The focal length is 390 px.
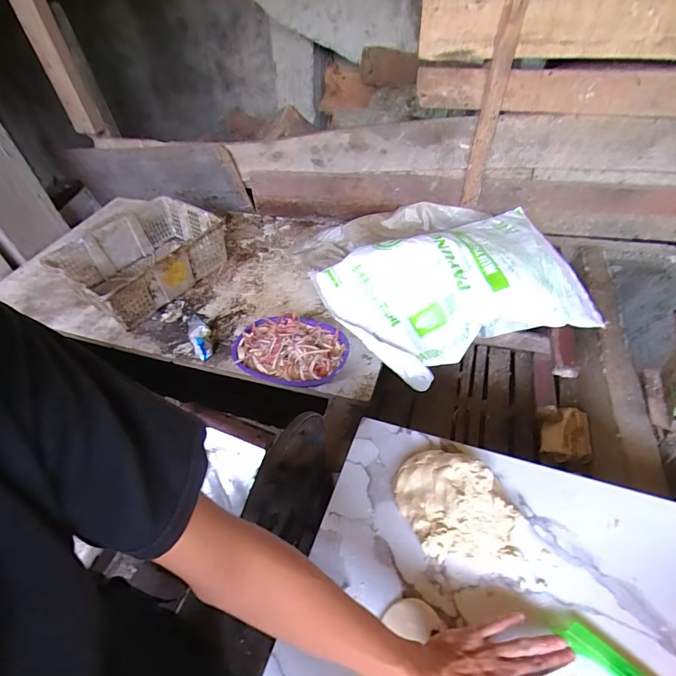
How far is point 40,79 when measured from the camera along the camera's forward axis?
2.09m

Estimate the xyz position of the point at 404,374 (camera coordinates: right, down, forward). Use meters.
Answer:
(0.161, 0.089, 0.964)

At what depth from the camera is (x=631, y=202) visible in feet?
4.33

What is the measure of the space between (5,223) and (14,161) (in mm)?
211

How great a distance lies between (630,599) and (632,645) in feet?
0.16

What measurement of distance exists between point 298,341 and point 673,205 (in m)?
1.33

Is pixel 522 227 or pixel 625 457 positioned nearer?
pixel 625 457

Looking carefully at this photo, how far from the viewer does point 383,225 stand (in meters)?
1.45

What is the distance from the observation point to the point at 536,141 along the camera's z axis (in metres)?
1.30

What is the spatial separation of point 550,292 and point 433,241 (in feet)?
1.06

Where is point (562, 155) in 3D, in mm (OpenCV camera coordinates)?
(738, -598, 1295)

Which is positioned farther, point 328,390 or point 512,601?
point 328,390

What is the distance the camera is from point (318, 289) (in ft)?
3.64

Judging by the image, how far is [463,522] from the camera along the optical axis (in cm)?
54.4

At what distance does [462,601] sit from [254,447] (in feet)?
1.18

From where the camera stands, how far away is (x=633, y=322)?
153.6 centimetres

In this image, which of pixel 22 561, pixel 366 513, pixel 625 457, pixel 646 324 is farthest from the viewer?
pixel 646 324

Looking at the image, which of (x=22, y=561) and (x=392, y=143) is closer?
(x=22, y=561)

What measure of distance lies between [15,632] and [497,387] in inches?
45.92

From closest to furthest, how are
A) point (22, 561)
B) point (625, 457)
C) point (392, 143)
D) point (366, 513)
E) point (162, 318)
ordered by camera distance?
point (22, 561) → point (366, 513) → point (625, 457) → point (162, 318) → point (392, 143)

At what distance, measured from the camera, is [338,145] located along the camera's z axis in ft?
4.45

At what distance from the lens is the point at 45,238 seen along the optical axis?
4.763 feet

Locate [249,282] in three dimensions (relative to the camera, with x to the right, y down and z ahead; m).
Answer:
(-0.297, -0.186, 1.323)
